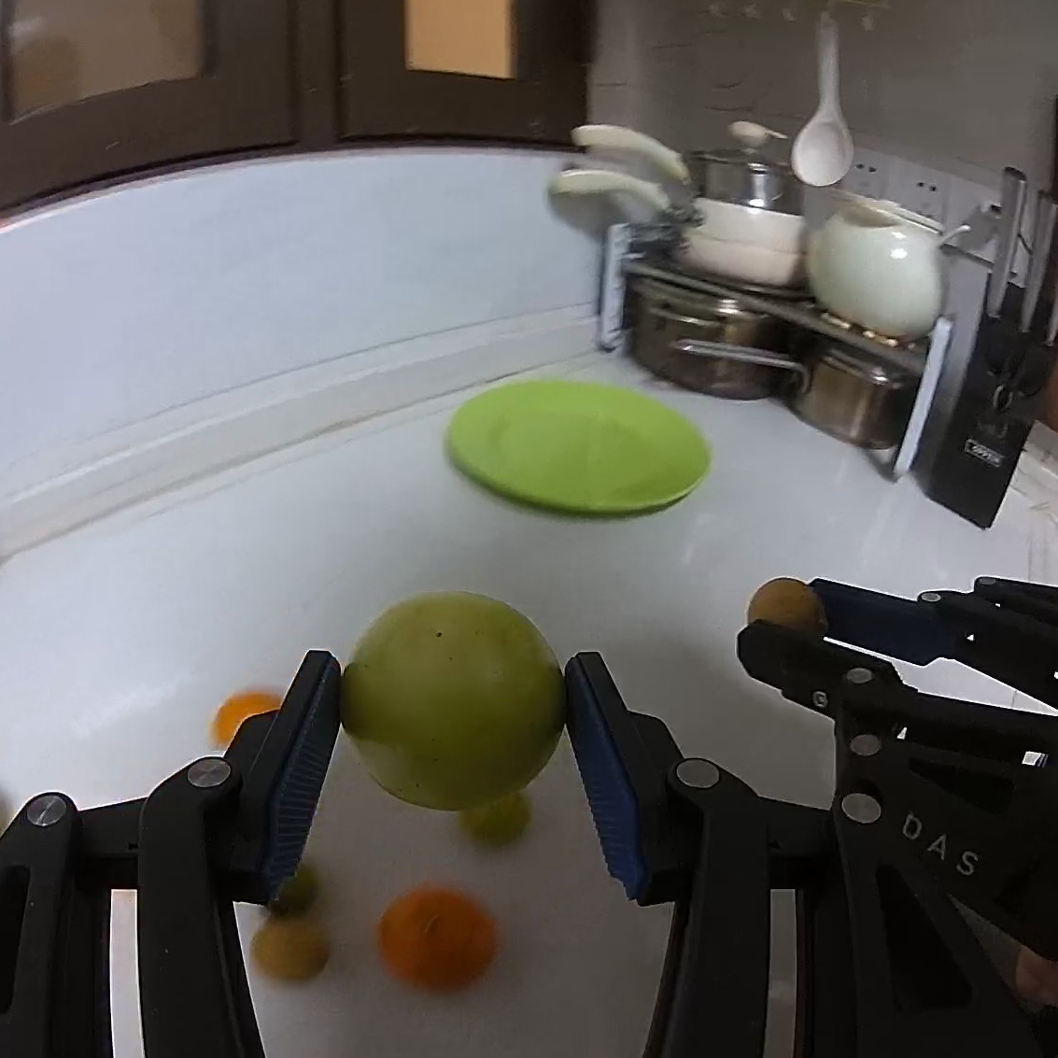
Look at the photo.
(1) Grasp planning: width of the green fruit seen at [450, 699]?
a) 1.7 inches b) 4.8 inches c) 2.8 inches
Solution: a) 1.7 inches
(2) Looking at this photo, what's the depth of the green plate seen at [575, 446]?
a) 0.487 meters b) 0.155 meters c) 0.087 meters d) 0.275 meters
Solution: a) 0.487 meters
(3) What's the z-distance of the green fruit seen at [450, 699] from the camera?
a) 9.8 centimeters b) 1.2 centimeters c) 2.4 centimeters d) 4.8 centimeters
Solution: a) 9.8 centimeters
